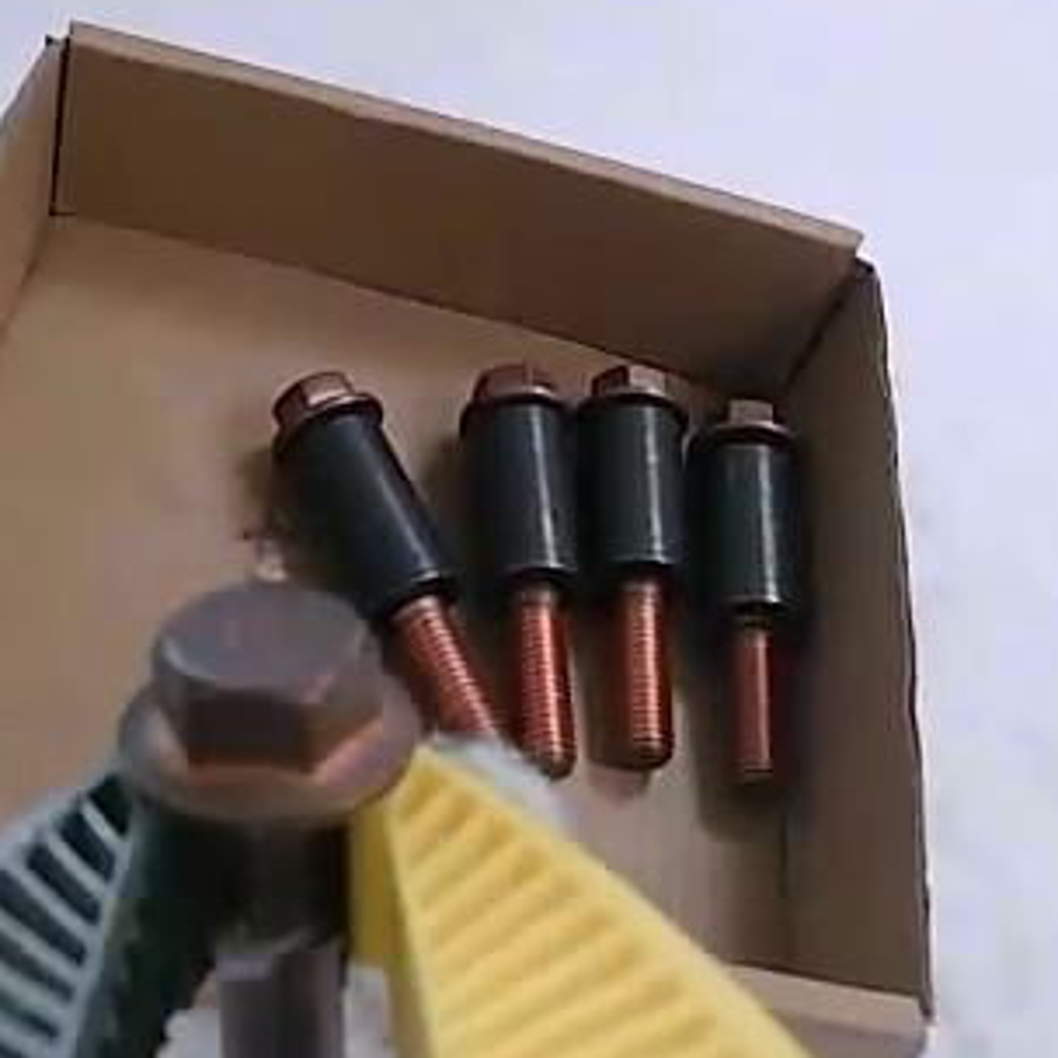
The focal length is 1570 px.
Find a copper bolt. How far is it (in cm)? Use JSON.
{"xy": [433, 645], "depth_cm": 24.8}
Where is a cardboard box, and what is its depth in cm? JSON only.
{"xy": [182, 227], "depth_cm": 30.0}
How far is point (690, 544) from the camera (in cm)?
26.7
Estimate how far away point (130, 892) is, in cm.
10.3
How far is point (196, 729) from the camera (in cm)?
10.8
